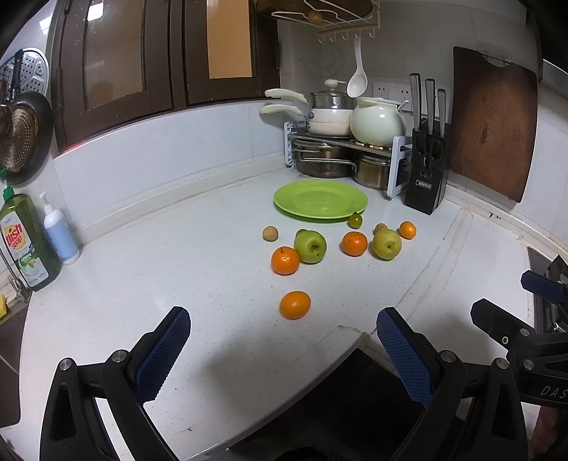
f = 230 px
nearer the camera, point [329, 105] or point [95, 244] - point [95, 244]
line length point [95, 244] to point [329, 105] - 763 mm
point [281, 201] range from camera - 511 mm
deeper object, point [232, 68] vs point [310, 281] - point [232, 68]
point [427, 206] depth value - 480 mm
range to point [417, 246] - 377 mm
